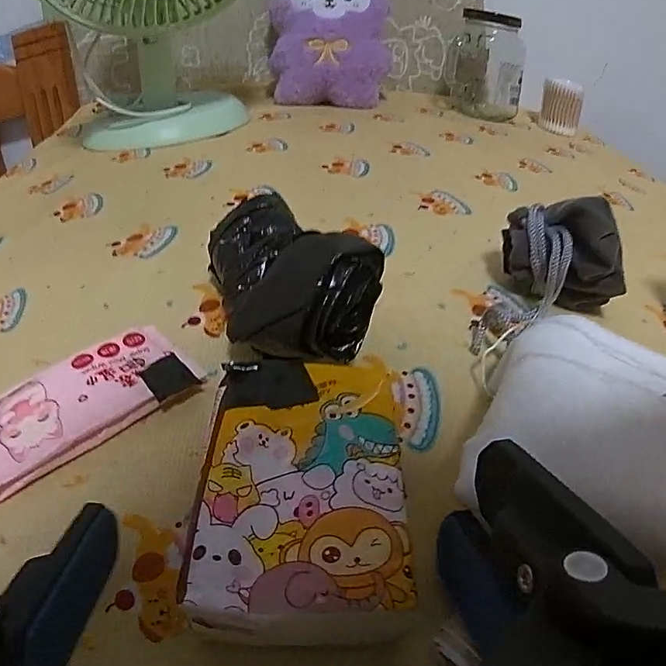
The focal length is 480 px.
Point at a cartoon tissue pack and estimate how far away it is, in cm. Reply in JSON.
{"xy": [308, 499], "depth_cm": 10.5}
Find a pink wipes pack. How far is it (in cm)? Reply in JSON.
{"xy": [68, 414], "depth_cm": 14.5}
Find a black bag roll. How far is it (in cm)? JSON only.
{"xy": [301, 282], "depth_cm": 14.3}
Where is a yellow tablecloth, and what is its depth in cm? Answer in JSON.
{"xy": [192, 212], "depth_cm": 26.8}
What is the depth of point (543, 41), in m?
0.472
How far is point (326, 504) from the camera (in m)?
0.103
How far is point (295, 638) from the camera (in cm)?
9.2
